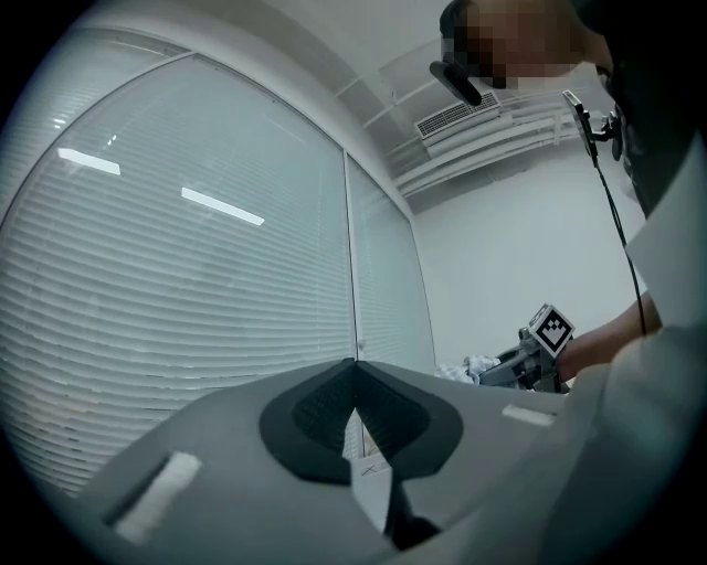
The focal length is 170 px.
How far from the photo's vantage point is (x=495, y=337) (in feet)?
4.042

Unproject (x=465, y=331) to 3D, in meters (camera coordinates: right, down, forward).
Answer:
(1.069, 0.495, 1.394)

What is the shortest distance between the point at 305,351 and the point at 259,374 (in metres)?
0.149

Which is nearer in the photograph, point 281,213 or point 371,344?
point 281,213

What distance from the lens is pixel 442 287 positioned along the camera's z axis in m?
1.643

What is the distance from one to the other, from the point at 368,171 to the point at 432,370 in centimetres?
177.0

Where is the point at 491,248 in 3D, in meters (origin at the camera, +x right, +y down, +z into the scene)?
(1.447, -0.335, 1.463)

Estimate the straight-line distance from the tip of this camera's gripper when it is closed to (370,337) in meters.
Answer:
0.629

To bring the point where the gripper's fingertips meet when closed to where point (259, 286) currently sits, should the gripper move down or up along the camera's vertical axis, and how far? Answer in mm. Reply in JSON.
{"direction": "up", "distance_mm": 38}

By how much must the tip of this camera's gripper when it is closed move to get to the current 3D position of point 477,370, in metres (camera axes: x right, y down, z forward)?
(0.219, 0.112, 0.133)

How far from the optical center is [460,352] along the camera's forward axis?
1.361 m

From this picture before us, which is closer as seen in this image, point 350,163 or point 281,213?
point 281,213

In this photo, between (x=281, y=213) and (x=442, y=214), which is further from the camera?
(x=442, y=214)

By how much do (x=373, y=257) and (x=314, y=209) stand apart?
421mm

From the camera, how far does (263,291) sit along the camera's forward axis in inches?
16.08

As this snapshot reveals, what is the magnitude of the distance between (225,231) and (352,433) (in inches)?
30.34

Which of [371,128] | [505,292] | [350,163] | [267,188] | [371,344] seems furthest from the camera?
[371,128]

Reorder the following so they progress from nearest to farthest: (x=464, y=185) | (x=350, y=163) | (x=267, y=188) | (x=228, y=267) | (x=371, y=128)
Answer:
(x=228, y=267) → (x=267, y=188) → (x=350, y=163) → (x=371, y=128) → (x=464, y=185)

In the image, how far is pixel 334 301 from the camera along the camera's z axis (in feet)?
1.988

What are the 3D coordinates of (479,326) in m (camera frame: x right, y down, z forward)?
(1.195, 0.437, 1.339)

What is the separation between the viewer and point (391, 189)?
5.352 feet

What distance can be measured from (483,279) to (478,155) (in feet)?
4.736

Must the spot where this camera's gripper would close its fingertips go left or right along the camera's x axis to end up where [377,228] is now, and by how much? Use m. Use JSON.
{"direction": "right", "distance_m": 0.142}

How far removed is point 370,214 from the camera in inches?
40.92

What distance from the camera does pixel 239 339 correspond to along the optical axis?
32.9 centimetres

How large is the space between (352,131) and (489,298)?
2.062m

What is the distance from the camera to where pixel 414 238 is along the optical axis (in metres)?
1.818
